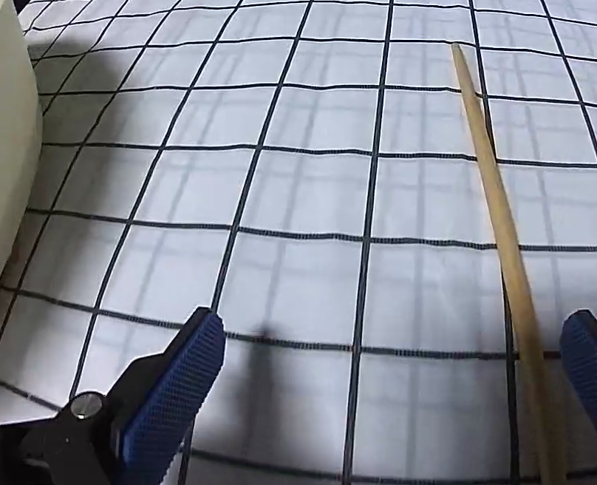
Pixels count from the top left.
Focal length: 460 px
Which is further into the scene, pixel 136,425 or pixel 63,159?
Pixel 63,159.

Is pixel 190,348 at less than 0.044 m from the camera?
Nope.

camera-to-pixel 536,73 minus camera-to-pixel 176,285? In meters, please.
0.029 m.

I wonder if pixel 318,289 is further away from the camera than pixel 165,156.
Nope.

need distance pixel 136,425 to pixel 63,159
In meters, please.
0.168 m.

In the actual world, pixel 165,156 is how far from pixel 318,289? In meters, please.
0.093 m.

how far is it pixel 190,348 to pixel 176,285
In meters, please.
0.058 m.

